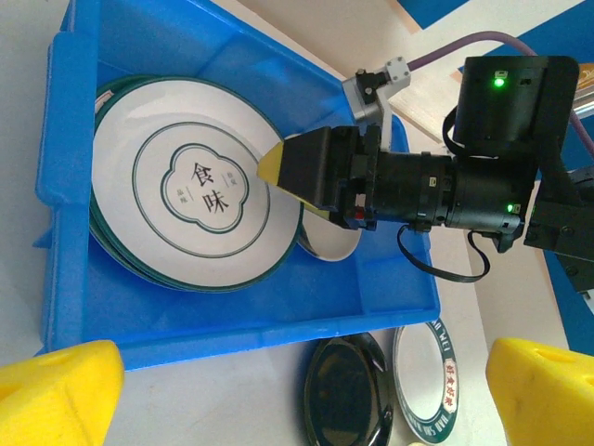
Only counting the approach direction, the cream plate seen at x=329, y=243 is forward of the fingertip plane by 30.1 centimetres.
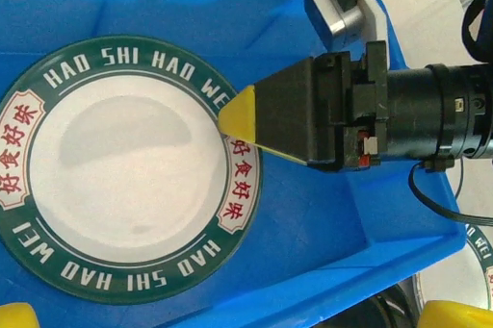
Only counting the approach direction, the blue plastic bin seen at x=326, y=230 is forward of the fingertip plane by 24.1 centimetres.
